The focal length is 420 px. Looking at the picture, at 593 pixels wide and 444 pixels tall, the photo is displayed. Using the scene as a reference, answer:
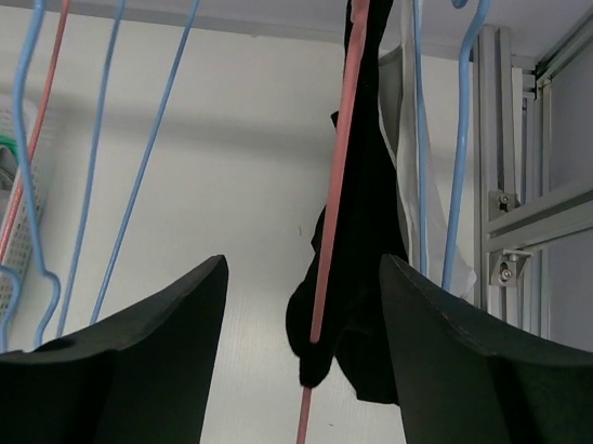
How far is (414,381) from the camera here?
10.2 centimetres

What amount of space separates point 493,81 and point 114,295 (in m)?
0.588

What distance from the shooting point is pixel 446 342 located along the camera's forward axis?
0.259 ft

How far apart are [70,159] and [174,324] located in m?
0.585

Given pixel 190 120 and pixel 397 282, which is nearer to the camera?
pixel 397 282

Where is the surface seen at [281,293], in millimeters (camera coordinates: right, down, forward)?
(-19, 92, 547)

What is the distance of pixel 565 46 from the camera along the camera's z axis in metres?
0.589

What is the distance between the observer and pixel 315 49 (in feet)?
2.048

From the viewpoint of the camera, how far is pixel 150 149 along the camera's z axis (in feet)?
1.921

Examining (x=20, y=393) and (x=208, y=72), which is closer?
(x=20, y=393)

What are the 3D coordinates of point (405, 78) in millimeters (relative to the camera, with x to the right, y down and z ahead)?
(85, -113, 327)

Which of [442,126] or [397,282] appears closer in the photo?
[397,282]

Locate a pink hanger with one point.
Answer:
(333,199)

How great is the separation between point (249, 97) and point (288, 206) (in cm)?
17.2

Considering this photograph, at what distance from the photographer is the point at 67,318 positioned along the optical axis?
0.544 metres

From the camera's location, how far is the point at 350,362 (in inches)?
20.23

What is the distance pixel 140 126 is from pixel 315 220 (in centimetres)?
28.3

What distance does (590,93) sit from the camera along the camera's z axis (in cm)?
54.4
